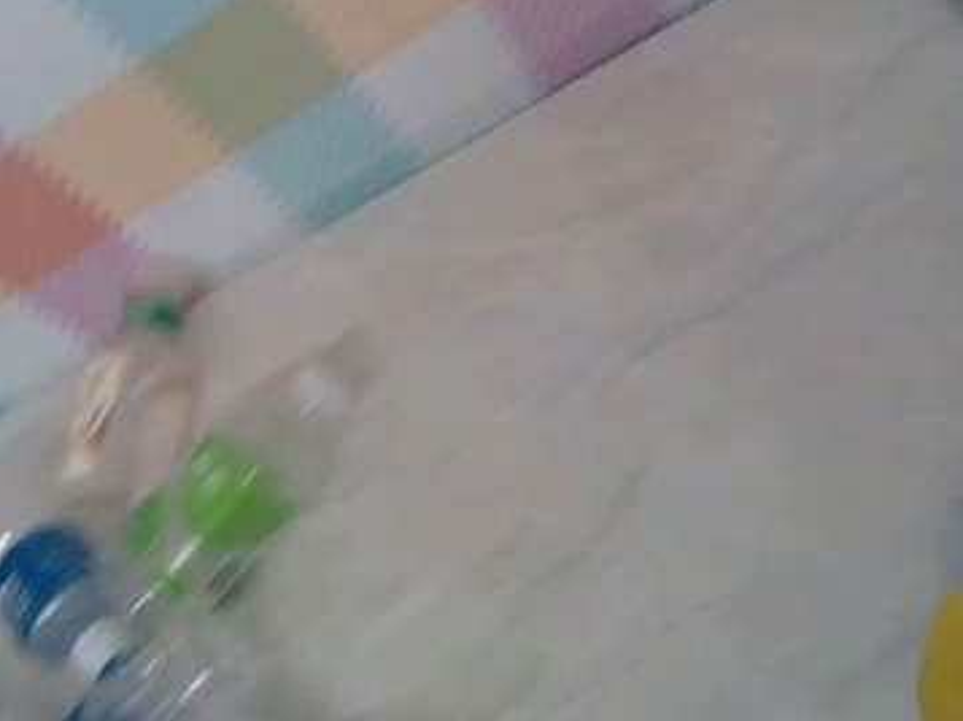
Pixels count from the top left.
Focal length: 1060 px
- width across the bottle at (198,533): 6.2 cm
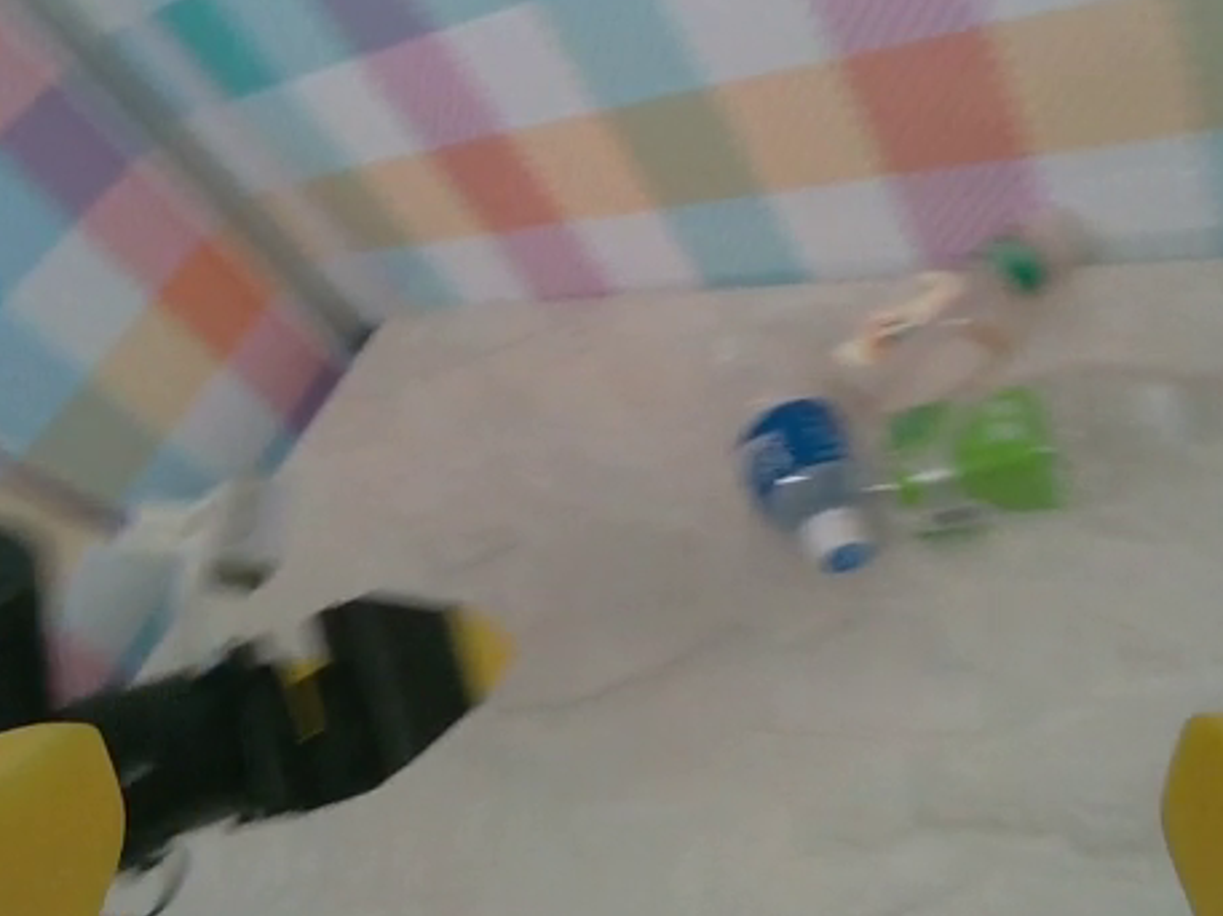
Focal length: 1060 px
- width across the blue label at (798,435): 5.7 cm
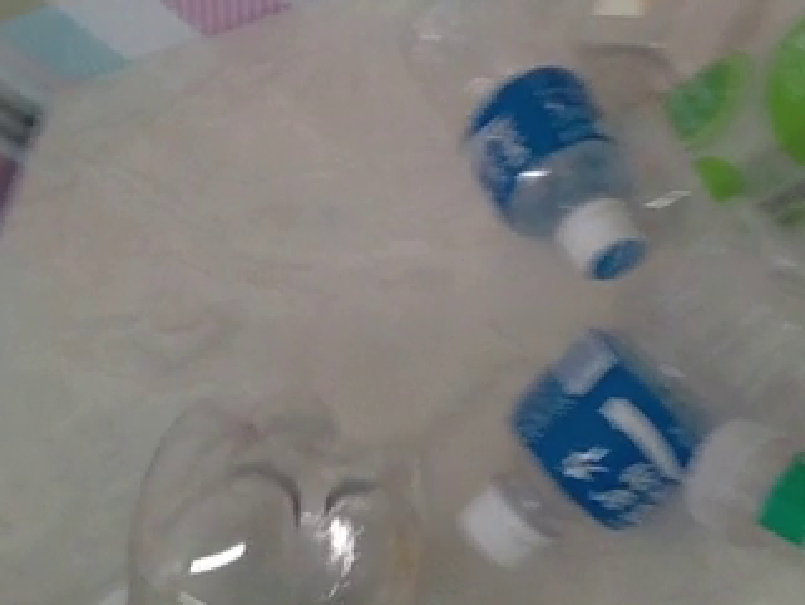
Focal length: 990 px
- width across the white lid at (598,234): 2.8 cm
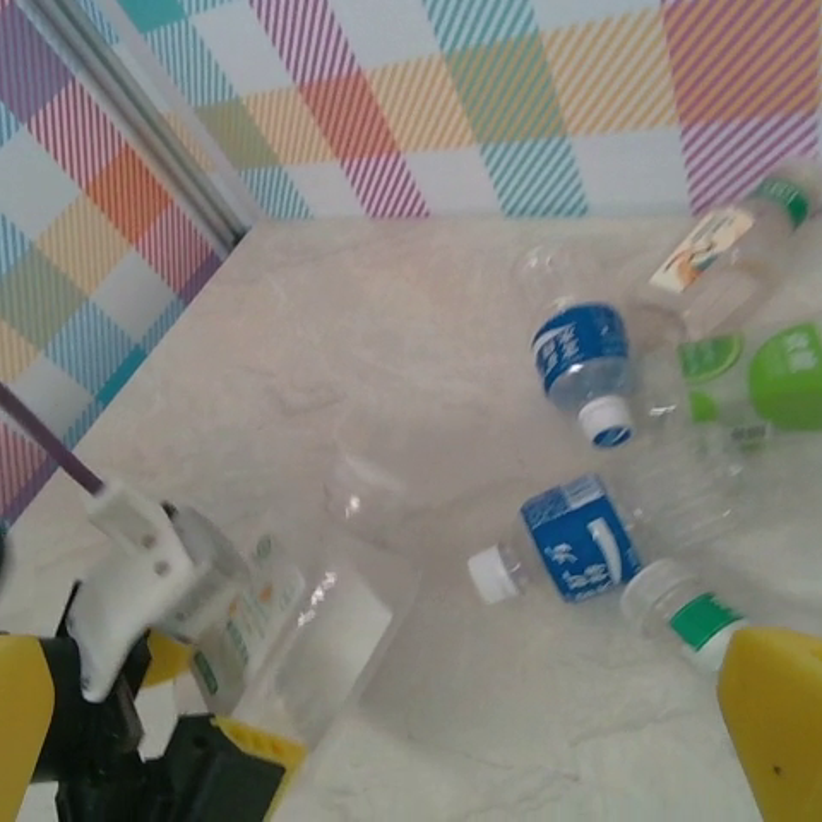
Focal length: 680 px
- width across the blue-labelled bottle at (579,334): 5.9 cm
